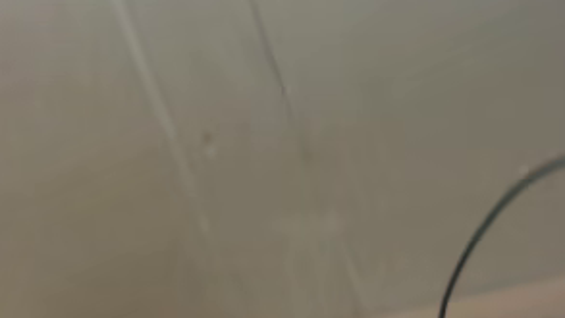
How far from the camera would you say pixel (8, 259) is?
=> It's roughly 769mm from the lens.
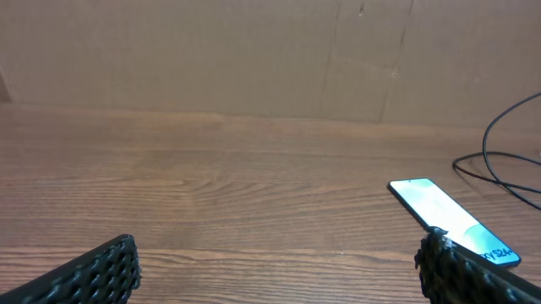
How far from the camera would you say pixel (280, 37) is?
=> It's roughly 549mm from the lens.
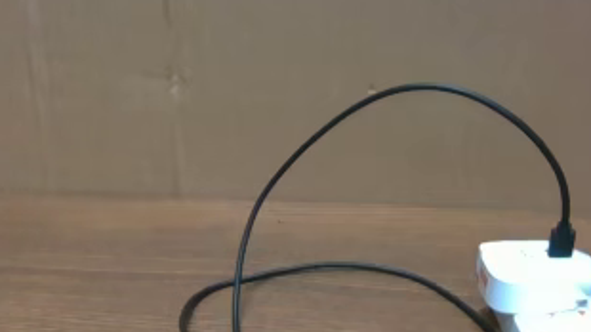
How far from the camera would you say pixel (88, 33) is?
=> It's roughly 600mm from the lens.
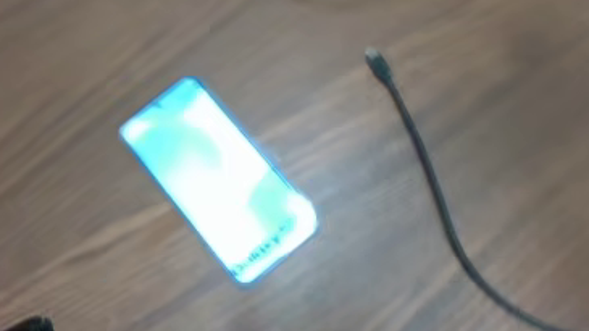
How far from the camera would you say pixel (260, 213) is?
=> It's roughly 396mm from the lens.
